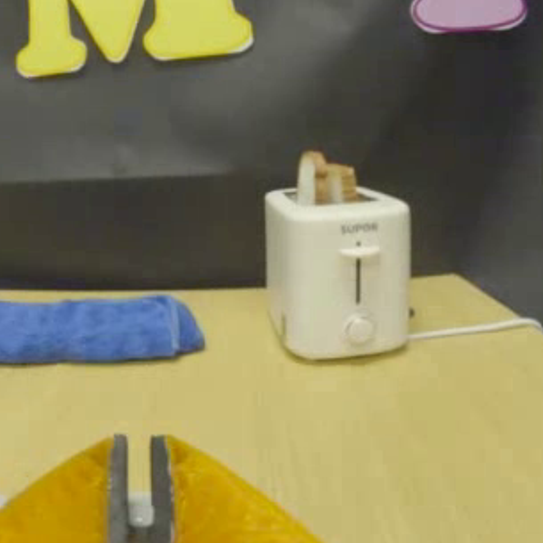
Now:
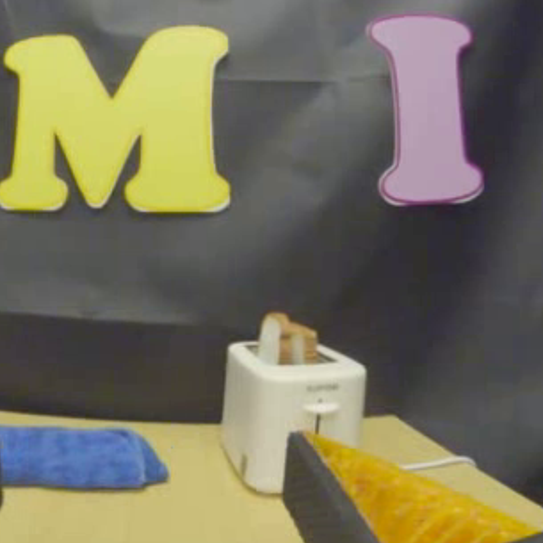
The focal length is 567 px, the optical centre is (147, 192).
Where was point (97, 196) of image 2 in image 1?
[116, 50]
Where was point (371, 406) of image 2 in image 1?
[422, 256]
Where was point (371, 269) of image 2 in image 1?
[413, 107]
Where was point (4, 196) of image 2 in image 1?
[24, 64]
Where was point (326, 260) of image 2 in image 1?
[363, 98]
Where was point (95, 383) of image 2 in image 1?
[136, 250]
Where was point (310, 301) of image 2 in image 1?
[350, 144]
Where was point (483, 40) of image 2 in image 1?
out of view
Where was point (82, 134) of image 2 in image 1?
out of view
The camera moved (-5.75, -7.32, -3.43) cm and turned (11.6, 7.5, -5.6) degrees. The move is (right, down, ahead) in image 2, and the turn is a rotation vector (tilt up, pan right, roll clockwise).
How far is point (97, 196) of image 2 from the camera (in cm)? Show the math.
Same point in image 1: (116, 50)
Lens distortion: too large to triangulate
Depth ≈ 82.1 cm
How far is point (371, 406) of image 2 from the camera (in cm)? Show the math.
Same point in image 1: (422, 256)
Lens distortion: too large to triangulate
Depth ≈ 73.4 cm
